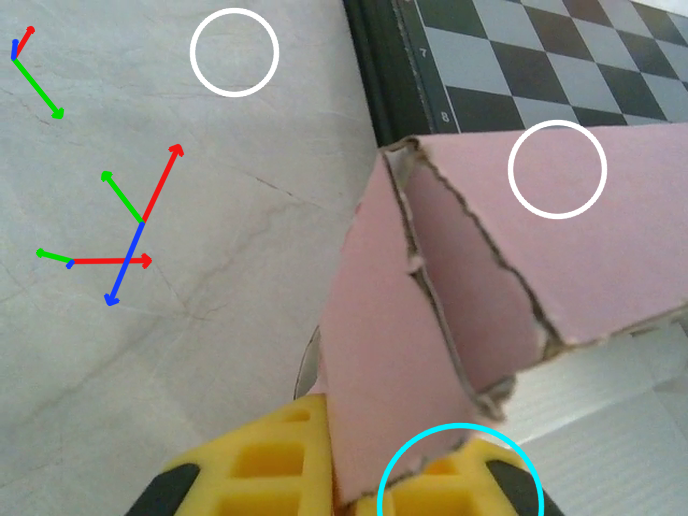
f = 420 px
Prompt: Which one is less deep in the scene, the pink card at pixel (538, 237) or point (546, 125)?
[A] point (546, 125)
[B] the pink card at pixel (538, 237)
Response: B

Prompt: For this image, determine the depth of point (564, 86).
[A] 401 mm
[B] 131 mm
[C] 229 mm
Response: C

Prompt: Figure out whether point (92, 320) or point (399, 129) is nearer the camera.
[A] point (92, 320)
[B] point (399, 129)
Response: A

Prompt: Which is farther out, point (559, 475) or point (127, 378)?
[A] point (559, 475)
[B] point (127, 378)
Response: A

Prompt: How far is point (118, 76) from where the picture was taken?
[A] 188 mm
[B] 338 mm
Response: A

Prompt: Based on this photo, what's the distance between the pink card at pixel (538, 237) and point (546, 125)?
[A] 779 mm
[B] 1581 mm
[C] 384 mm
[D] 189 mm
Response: D

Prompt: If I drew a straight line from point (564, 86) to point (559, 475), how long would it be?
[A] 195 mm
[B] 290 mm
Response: A

